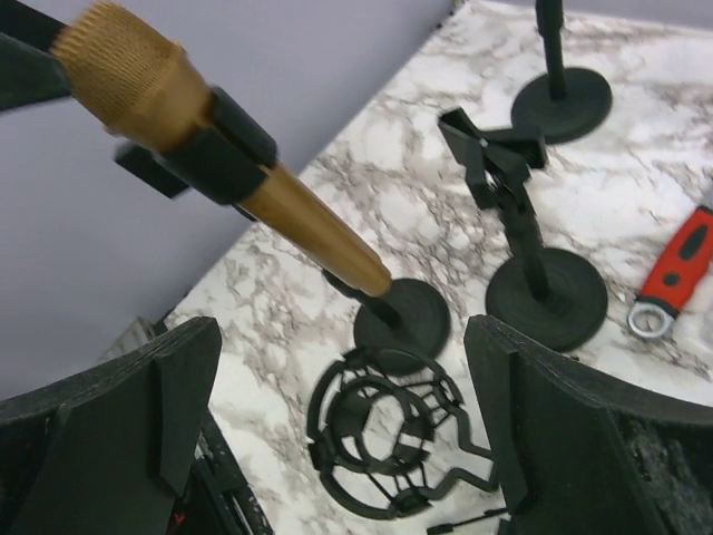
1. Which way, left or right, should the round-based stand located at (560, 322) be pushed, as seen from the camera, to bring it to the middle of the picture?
left
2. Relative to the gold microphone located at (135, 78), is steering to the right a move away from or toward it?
away from
